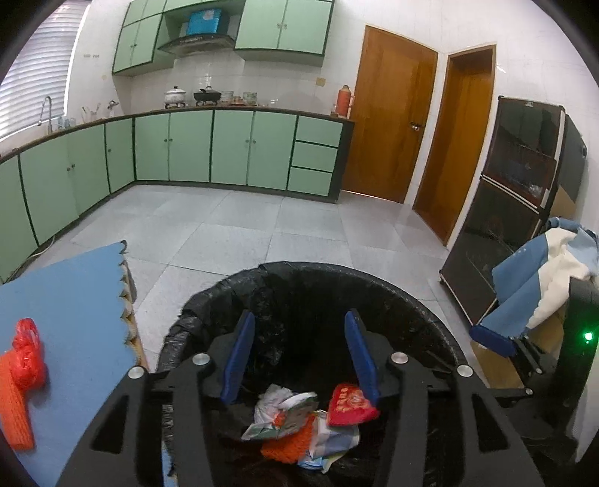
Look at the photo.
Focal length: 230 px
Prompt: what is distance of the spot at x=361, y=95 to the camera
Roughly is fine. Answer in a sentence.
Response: The camera sees the spot at x=361, y=95 at a depth of 1.9 meters.

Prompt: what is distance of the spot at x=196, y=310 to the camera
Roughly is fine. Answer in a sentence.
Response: The camera sees the spot at x=196, y=310 at a depth of 0.2 meters.

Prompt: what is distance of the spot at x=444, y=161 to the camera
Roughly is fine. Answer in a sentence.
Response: The camera sees the spot at x=444, y=161 at a depth of 2.0 meters.

